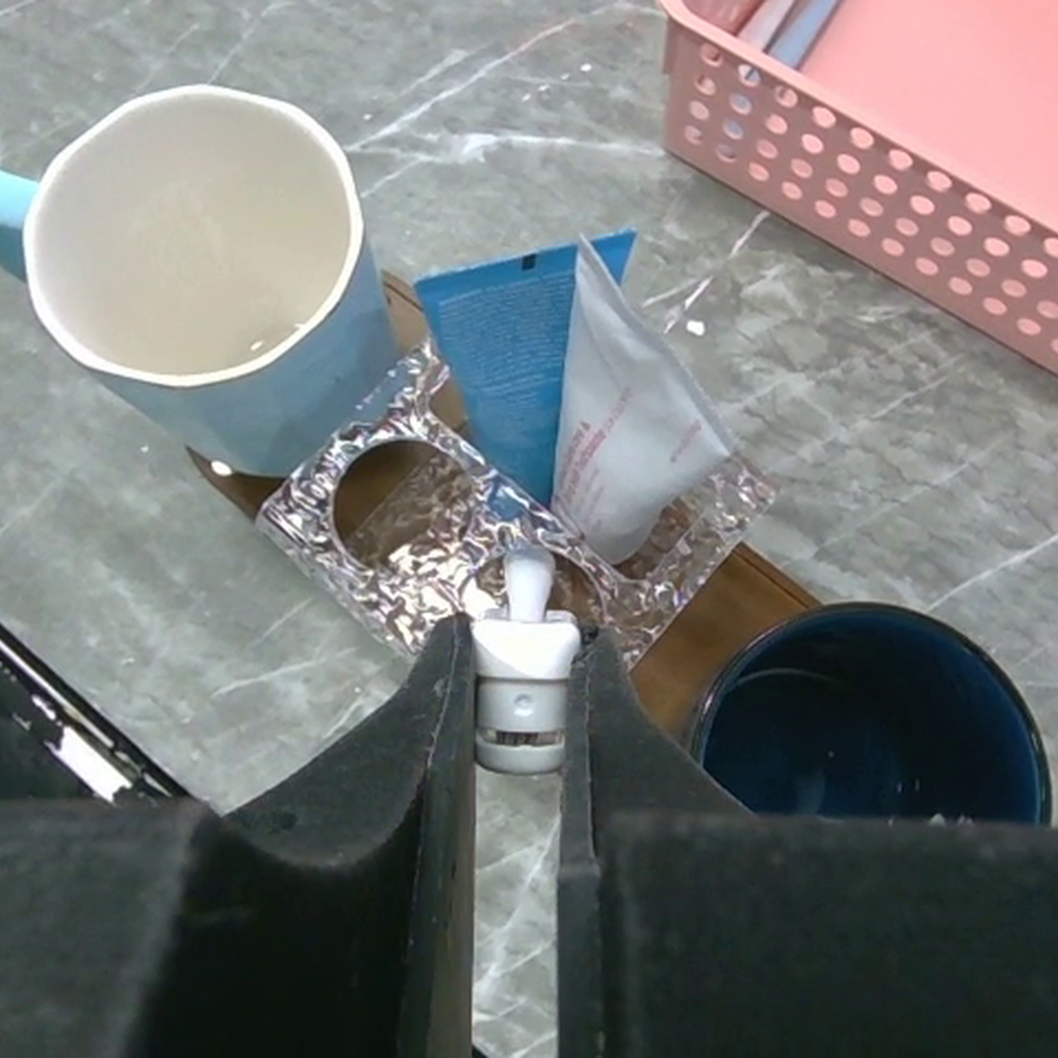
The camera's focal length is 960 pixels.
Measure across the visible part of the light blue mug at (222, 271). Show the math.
True size ≈ 9.5 cm
Edges: (93, 126), (349, 414)
Size in pixels = √((349 - 93)² + (414 - 126)²) = 385 px
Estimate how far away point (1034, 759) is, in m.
0.235
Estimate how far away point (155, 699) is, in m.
0.342
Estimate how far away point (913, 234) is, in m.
0.353
